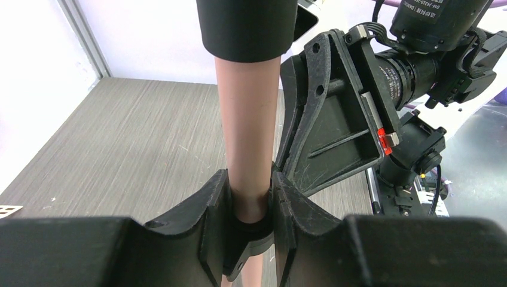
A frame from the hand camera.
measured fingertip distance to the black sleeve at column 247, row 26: 10 centimeters
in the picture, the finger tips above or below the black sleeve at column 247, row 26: below
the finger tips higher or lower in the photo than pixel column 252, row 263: higher
